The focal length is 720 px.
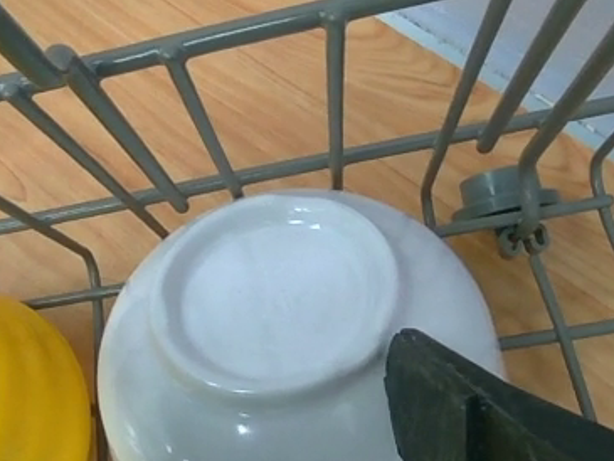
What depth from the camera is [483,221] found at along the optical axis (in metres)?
0.25

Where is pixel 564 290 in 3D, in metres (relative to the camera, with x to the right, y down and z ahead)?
(0.094, 0.022, 0.280)

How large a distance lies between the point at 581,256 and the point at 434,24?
10.7cm

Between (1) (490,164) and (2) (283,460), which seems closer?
(2) (283,460)

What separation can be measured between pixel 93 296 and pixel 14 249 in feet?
0.15

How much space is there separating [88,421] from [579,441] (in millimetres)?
155

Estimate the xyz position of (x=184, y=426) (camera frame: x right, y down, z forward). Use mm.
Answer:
(-28, 44, 159)

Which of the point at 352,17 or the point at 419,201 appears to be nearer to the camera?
the point at 352,17

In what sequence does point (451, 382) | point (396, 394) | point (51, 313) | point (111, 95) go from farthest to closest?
point (111, 95), point (51, 313), point (396, 394), point (451, 382)

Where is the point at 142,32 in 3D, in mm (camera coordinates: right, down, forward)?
(-72, -86, 310)

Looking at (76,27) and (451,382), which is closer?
(451,382)

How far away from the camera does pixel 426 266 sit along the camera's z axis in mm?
172

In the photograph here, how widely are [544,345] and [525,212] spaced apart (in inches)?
2.35

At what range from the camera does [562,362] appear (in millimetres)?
272

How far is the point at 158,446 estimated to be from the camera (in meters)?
0.16

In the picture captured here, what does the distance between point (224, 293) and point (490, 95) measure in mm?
176

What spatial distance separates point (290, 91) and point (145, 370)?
0.546ft

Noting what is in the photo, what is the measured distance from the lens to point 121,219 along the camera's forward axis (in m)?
0.29

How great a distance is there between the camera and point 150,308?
0.16m

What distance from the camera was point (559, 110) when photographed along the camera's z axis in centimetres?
19.1

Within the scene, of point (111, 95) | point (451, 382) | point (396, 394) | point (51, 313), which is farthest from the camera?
point (111, 95)

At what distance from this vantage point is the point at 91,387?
26.8 centimetres

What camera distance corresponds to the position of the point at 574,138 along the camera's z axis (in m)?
0.29
